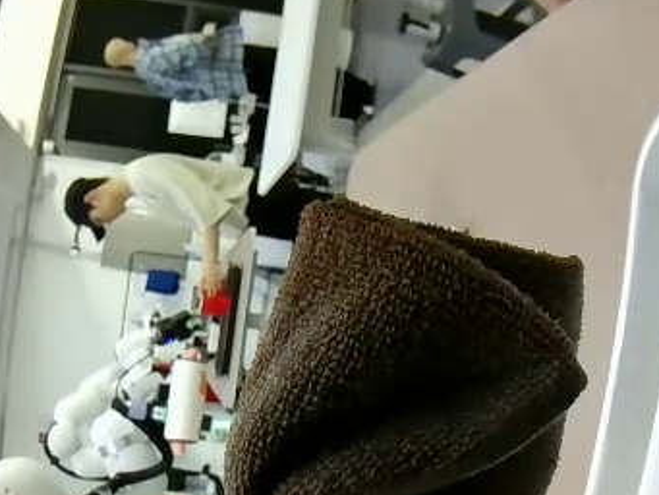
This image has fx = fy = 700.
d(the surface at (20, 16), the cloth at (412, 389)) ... 518cm
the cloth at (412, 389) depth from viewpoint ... 13cm
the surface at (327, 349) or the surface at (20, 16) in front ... The surface at (327, 349)
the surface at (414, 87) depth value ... 287cm
